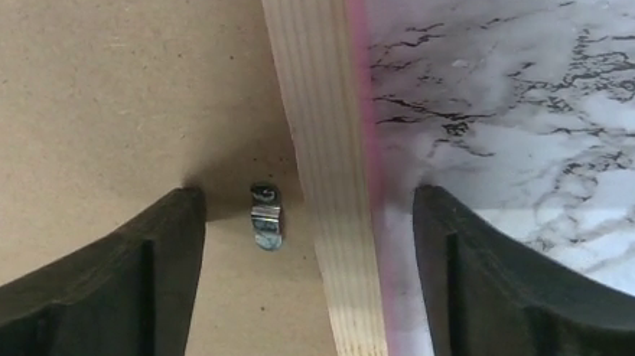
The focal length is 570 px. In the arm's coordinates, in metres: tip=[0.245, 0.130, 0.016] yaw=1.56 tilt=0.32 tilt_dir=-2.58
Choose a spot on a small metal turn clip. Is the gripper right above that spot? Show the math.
Small metal turn clip: pixel (266, 214)
Spot straight below the gripper: (309, 200)
Offset right in the image: about -0.013 m
Offset up in the image: about -0.006 m
Image right, in the arm's axes = (cos(yaw), sin(yaw)) = (cos(1.56), sin(1.56)) = (0.011, 1.000)
Image up, in the arm's axes = (-sin(yaw), cos(yaw)) = (-1.000, 0.011)
Move = offset right * image right + offset up * image up = -0.013 * (0.011, 1.000) + (-0.006) * (-1.000, 0.011) = (0.006, -0.013) m
New position = tip + move = (0.245, 0.130) + (0.006, -0.013) = (0.251, 0.117) m
Length of the move = sqrt(0.006^2 + (-0.013)^2) = 0.014 m
Lined up (within 0.02 m)? 0.014 < 0.02, so yes
